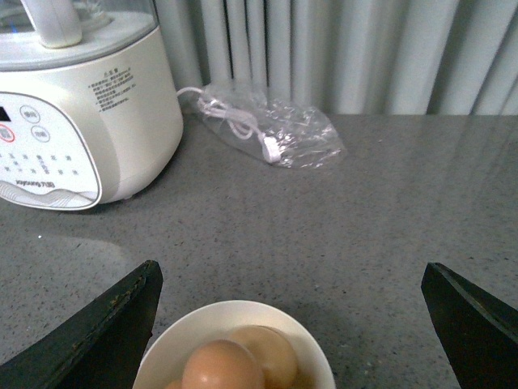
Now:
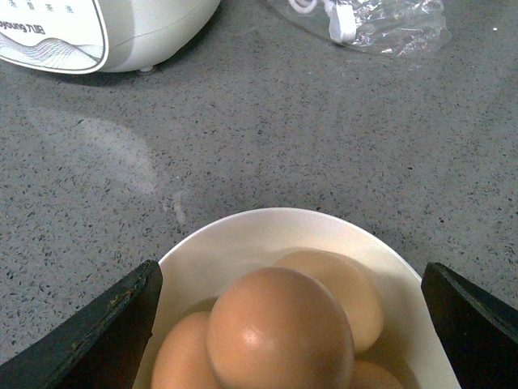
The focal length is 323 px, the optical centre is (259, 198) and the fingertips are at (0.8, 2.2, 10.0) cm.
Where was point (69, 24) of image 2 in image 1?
[73, 180]
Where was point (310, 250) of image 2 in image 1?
[249, 327]
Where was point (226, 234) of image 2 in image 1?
[194, 324]
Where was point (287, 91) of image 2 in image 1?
[234, 204]
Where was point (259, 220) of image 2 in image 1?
[214, 312]
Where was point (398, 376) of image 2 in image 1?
out of view
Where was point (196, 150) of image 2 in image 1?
[169, 259]
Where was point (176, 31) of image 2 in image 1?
[150, 170]
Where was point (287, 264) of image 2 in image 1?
[234, 337]
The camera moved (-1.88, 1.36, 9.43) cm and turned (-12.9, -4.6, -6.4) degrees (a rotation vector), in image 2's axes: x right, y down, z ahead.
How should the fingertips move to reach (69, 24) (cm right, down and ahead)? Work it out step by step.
In image 1: (73, 180)
Lens distortion: small
With the camera's turn undone = (73, 180) rotated by (12.9, 4.6, 6.4) degrees = (106, 88)
Parallax in y = 88 - 24 = 64 px
Pixels from centre = 88 - 198 = -110 px
Depth = (focal length * move down - pixels from centre * move ahead) / parallax = (323 * 1.36 - (-110) * 9.43) / 64 = (439.28 - (-1037.3)) / 64 = 1476.58 / 64 = 23.1 cm
Right of the camera ≈ -13.8 cm
Down from the camera ≈ -12.6 cm
Offset = (right, down, depth) - fingertips = (-13.8, -12.6, 23.1) - (0.8, 2.2, 10.0) = (-14.6, -14.8, 13.1) cm
Between the fingers? no
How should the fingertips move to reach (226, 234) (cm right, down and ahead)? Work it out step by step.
In image 1: (194, 324)
Lens distortion: small, but the parallax is too slight for a reliable depth
Estimated depth ≈ 13.9 cm
Right of the camera = (x - centre x) * depth / focal length = (226 - 259) * 13.9 / 323 = -1.4 cm
Down from the camera = (y - centre y) * depth / focal length = (234 - 198) * 13.9 / 323 = 1.5 cm
Offset = (right, down, depth) - fingertips = (-1.4, 1.5, 13.9) - (0.8, 2.2, 10.0) = (-2.2, -0.7, 3.9) cm
Between the fingers? no
